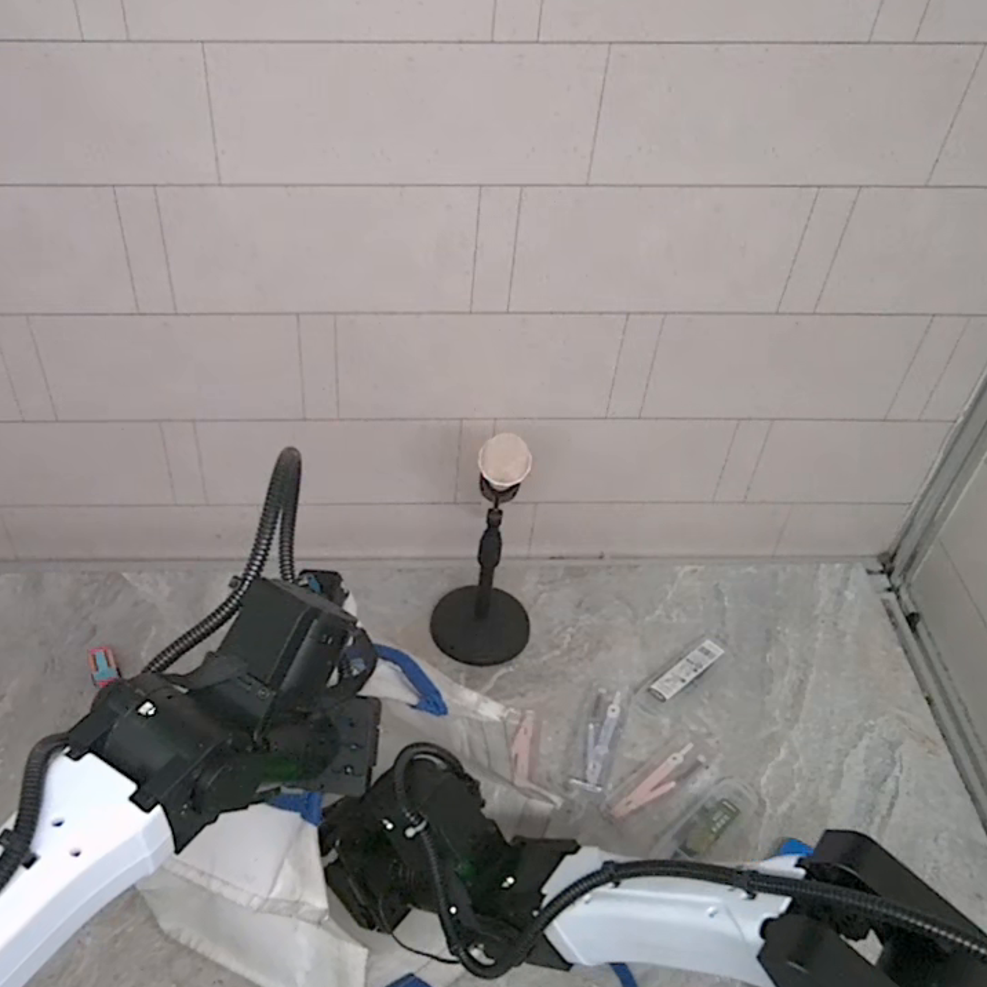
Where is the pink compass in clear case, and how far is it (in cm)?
(648, 789), 101.6 cm
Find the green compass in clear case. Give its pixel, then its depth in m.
(711, 826), 0.981 m
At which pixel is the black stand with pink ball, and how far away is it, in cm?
(484, 622), 115.2 cm
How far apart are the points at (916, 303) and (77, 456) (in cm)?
89.1
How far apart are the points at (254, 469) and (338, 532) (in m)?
0.14
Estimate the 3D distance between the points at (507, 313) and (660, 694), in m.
0.43
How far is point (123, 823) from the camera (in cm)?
47.6
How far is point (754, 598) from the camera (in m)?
1.20
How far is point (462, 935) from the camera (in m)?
0.68
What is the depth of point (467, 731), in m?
0.87
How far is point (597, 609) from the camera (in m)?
1.19
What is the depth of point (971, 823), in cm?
100.8
